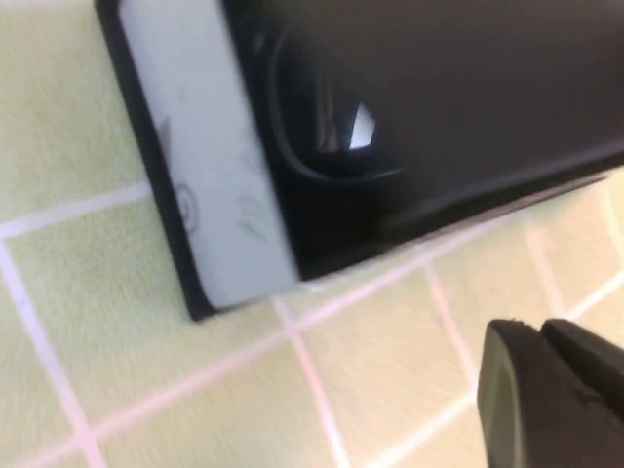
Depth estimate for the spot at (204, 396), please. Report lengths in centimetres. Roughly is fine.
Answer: 13 cm
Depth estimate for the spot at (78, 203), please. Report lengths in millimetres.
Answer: 119 mm
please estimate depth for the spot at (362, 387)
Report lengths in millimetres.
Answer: 143 mm
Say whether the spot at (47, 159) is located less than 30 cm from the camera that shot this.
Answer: Yes
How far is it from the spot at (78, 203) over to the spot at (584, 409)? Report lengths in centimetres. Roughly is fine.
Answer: 10 cm
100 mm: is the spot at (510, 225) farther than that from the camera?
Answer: Yes
